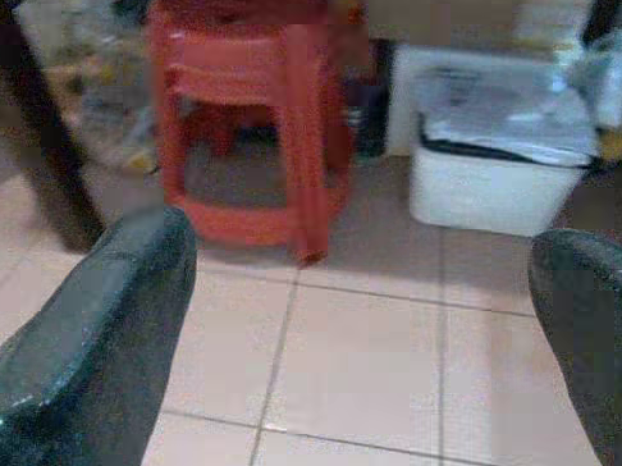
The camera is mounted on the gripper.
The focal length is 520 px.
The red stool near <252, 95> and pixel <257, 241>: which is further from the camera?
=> pixel <257, 241>
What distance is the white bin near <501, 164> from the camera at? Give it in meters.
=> approx. 0.939 m
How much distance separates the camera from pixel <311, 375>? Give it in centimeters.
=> approx. 90.2 cm
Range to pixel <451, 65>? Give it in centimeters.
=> approx. 105.1 cm
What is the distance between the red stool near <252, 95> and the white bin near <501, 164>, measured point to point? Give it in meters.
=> approx. 0.467 m
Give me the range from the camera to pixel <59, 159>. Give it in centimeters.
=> approx. 92.2 cm
